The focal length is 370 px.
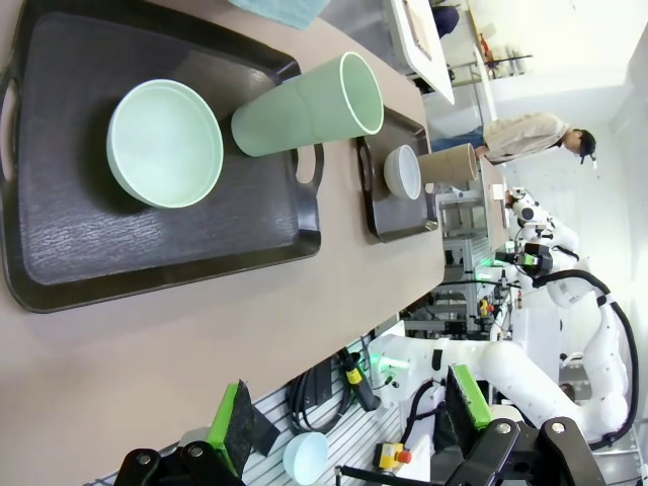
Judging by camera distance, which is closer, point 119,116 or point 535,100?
point 119,116

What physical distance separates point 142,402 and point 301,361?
26.2 cm

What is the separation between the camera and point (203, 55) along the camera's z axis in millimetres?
393

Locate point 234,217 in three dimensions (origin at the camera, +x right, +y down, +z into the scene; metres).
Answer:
(-0.101, -0.041, 0.438)

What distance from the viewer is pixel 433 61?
1332 mm

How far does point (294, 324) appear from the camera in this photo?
526mm

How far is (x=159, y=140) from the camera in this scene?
32.2cm

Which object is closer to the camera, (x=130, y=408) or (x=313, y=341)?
(x=130, y=408)

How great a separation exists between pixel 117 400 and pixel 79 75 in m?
0.305

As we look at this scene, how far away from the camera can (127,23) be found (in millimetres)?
295

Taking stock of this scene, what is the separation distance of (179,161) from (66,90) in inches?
5.30

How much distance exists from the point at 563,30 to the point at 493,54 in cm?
95.3

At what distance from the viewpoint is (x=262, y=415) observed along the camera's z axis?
660 mm

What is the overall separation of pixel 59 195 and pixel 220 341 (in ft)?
0.812

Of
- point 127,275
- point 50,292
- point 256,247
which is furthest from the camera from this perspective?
point 256,247

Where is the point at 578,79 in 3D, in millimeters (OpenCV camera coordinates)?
(2689, -1762, 2798)

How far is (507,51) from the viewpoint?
10.931 feet

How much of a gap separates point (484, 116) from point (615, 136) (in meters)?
1.768

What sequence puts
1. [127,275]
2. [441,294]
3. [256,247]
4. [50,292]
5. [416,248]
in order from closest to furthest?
[50,292]
[127,275]
[256,247]
[416,248]
[441,294]

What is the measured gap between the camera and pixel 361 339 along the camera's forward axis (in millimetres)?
954

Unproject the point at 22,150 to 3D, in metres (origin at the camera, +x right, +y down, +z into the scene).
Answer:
(-0.238, -0.081, 0.221)

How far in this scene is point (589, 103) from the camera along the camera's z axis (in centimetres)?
290.1

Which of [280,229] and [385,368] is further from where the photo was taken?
[385,368]
